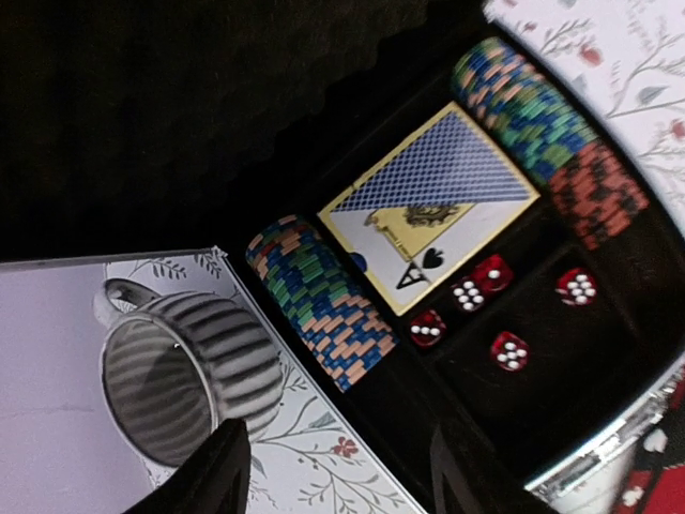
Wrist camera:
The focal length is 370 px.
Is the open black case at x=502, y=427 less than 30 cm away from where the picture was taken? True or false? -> True
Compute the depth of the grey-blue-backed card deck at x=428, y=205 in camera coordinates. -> 16.9 cm
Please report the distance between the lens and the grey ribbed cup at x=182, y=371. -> 22.2 cm
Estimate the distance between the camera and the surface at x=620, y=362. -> 14.8 cm
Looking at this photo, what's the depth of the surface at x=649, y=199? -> 13.4 cm
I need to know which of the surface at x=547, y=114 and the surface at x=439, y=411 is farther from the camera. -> The surface at x=439, y=411
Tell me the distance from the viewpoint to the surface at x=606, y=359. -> 15.3 cm
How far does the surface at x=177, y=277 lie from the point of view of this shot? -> 24.6 cm
